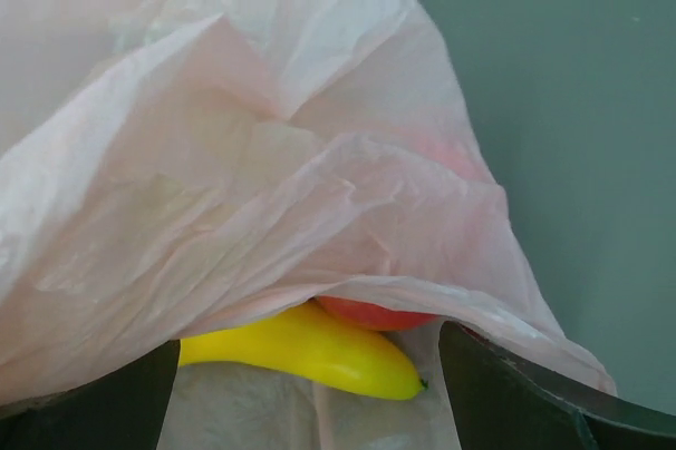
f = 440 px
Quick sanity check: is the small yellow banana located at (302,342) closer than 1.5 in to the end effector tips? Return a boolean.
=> true
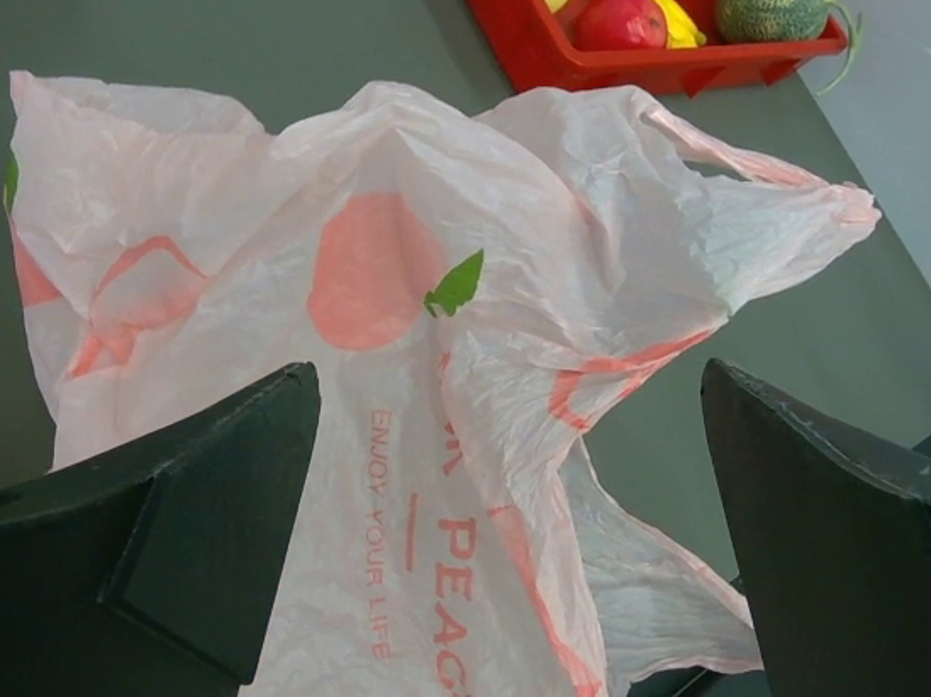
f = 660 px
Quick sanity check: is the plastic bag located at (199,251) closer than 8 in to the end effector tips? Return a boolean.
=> true
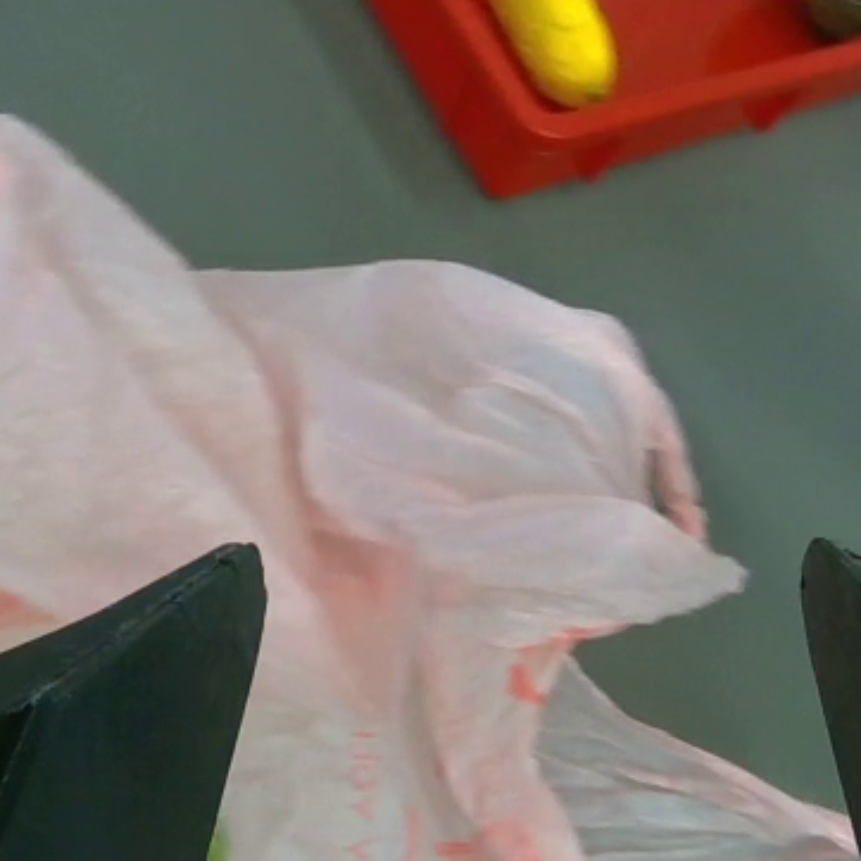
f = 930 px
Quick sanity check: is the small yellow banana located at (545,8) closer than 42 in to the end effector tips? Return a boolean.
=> true
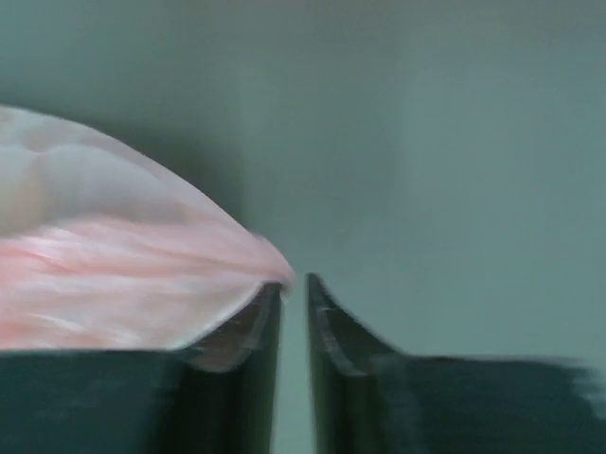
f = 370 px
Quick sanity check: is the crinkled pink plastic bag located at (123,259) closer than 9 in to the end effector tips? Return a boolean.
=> true
